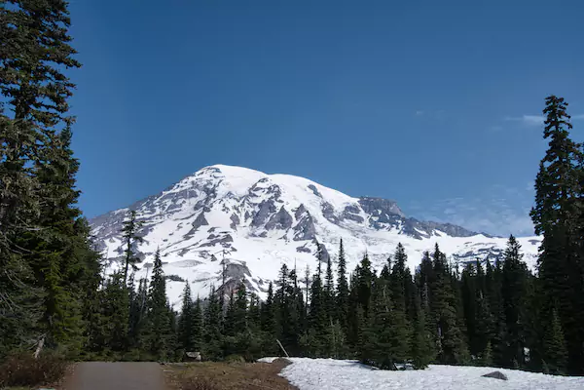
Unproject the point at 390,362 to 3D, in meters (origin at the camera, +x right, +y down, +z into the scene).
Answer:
(5.71, 9.65, 24.39)

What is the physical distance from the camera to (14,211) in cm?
1414

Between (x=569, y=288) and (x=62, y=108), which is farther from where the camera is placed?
(x=569, y=288)

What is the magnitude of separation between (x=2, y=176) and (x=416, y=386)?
56.9 ft

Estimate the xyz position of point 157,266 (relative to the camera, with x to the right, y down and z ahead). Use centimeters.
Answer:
(-1988, 1055, 6222)

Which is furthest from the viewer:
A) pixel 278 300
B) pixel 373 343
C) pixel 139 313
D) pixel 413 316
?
pixel 278 300

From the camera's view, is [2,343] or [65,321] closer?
[2,343]

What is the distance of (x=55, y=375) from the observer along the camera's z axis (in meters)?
14.8

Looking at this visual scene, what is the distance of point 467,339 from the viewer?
5972cm

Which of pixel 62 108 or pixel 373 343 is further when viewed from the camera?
pixel 373 343

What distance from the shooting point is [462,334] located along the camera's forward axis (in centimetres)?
5597

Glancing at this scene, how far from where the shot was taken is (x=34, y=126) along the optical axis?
13500mm

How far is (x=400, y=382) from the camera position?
62.9ft

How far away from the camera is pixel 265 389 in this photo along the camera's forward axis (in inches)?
701

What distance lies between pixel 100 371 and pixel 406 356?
16.2 m

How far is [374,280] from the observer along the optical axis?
70938 millimetres

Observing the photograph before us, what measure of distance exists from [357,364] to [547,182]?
2003 centimetres

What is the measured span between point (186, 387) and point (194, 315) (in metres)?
49.8

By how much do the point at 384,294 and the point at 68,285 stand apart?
20118 mm

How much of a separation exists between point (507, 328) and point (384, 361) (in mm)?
39900

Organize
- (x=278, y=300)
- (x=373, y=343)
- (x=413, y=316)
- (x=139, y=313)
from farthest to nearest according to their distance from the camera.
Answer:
(x=278, y=300) → (x=413, y=316) → (x=139, y=313) → (x=373, y=343)

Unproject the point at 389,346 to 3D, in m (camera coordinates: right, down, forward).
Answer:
(5.67, 8.78, 24.47)

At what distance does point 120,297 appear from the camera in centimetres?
4712
